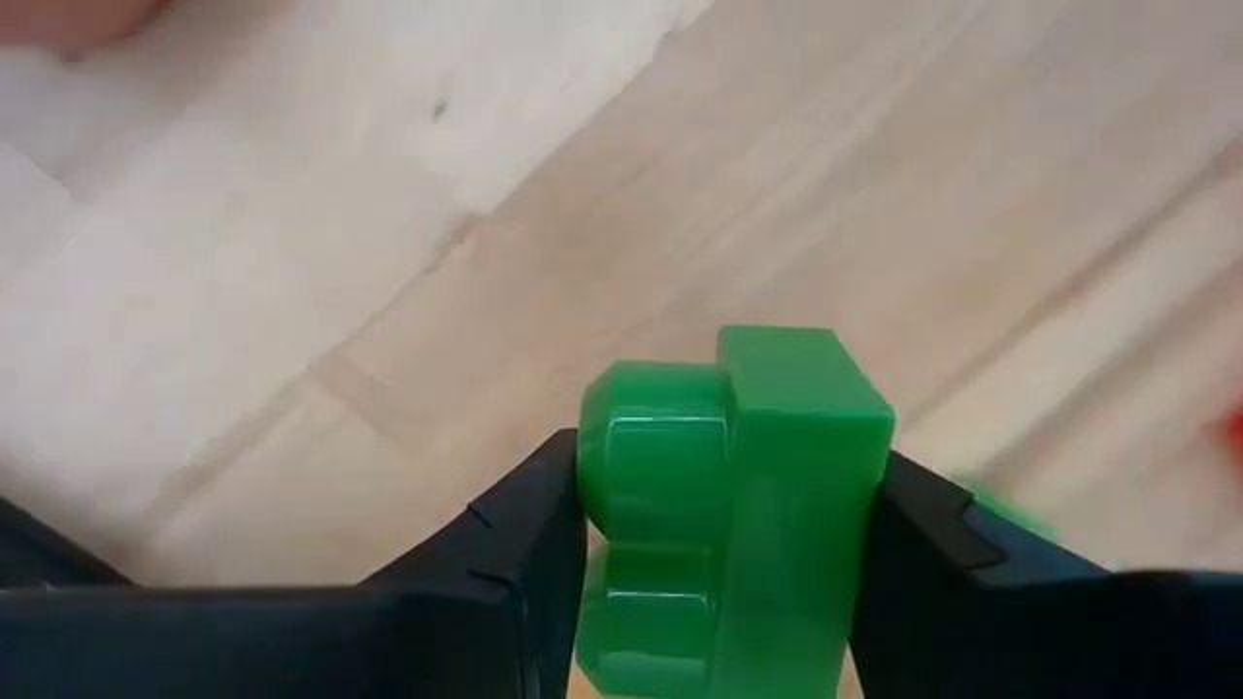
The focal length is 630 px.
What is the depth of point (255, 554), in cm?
26.1
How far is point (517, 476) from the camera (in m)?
0.084
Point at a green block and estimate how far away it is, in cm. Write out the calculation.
Pixel: (735, 445)
Edges: (586, 511), (866, 514)
Apparent size = sqrt((866 - 586)**2 + (514 - 511)**2) = 280 px
Real size ~ 3.6 cm
Distance from the camera = focal length * real size / apparent size = 630 * 3.6 / 280 = 8.1 cm
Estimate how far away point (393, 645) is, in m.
0.036
